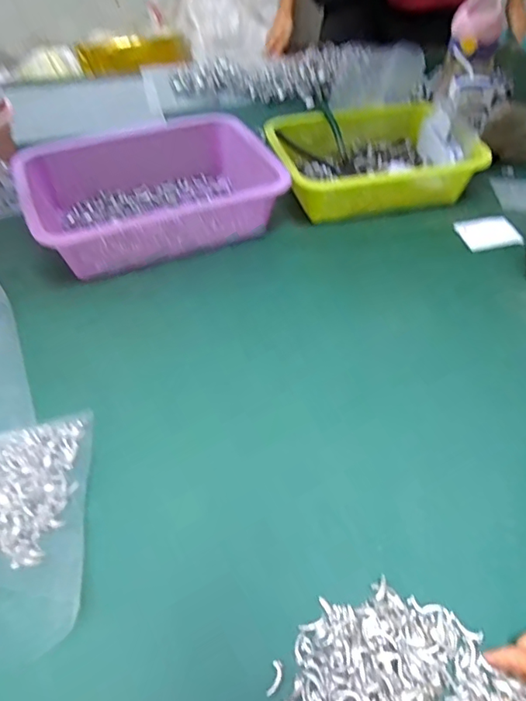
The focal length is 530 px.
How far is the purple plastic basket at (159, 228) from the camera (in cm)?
68.1
